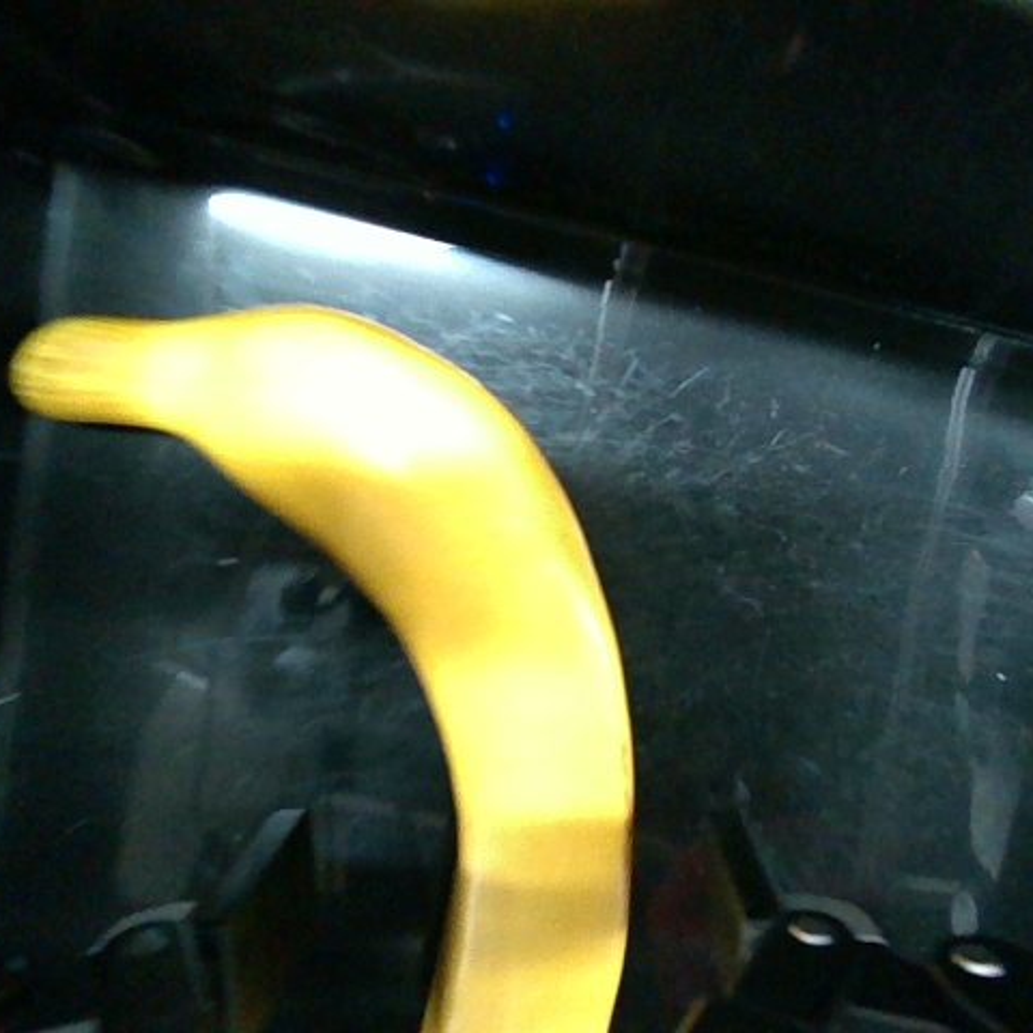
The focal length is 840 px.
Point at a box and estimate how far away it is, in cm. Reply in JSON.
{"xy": [898, 648], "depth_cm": 18.6}
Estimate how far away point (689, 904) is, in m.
0.191
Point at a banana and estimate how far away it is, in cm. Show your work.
Pixel: (489, 670)
Edges: (210, 317), (621, 956)
Apparent size = √((621 - 210)² + (956 - 317)²) = 760 px
True size ≈ 13.6 cm
Depth = focal length × true size / apparent size = 840 × 13.6 / 760 = 15.0 cm
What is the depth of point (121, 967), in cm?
10.5
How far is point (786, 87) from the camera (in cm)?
8.9
